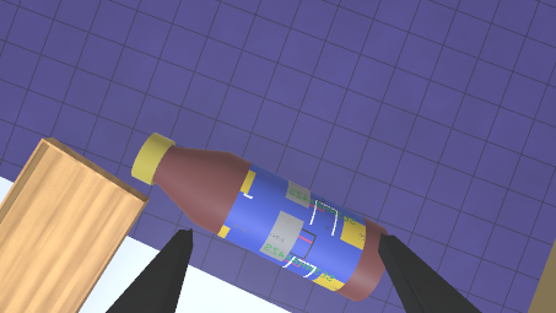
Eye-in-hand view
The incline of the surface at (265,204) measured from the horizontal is 22 deg.
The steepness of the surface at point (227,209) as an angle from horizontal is 6 deg.
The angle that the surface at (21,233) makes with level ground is 0 deg.
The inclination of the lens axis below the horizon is 83 deg.
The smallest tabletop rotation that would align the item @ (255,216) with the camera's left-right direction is 26 deg.
